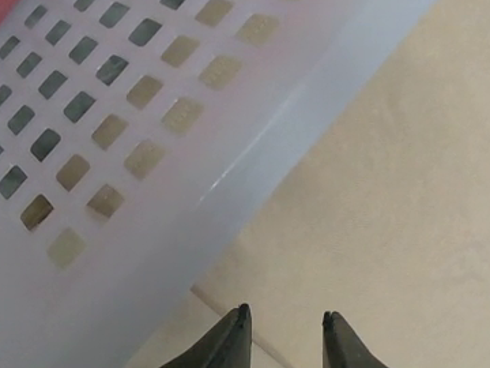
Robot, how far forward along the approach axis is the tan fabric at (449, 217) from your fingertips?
0.122 meters
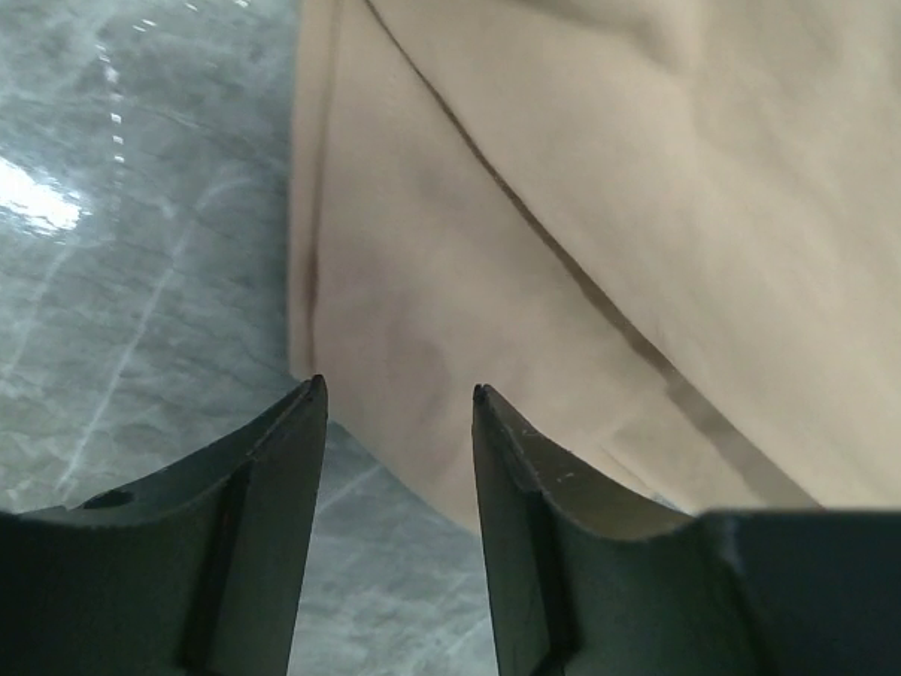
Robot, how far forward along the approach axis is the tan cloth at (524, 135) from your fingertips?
0.063 meters
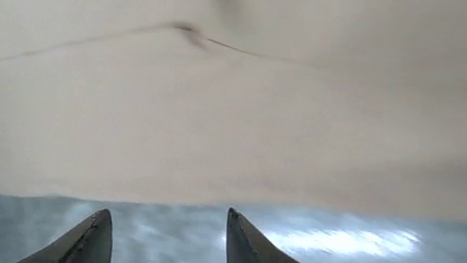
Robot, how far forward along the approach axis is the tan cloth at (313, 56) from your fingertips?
0.102 meters
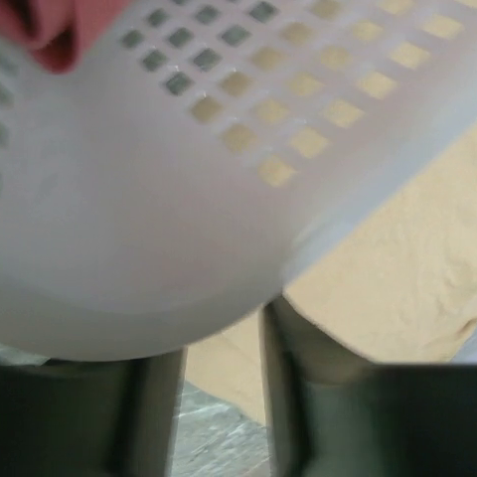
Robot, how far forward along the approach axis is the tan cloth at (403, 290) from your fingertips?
0.142 meters
